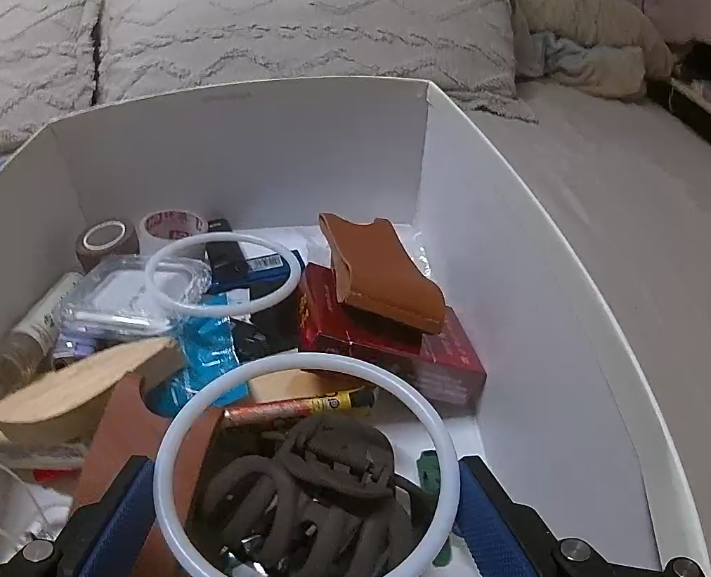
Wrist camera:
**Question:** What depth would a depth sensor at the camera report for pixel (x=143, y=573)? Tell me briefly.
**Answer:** About 10.3 centimetres from the camera.

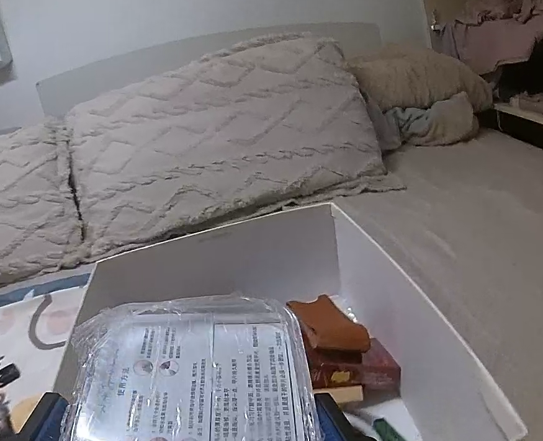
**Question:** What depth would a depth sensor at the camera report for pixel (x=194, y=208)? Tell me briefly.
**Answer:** About 72.0 centimetres from the camera.

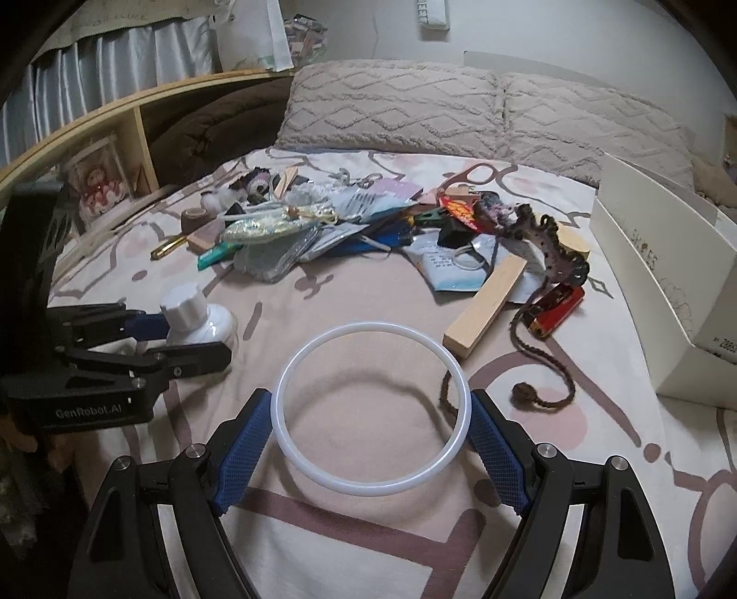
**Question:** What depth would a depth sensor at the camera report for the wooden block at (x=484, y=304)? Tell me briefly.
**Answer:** About 16.7 centimetres from the camera.

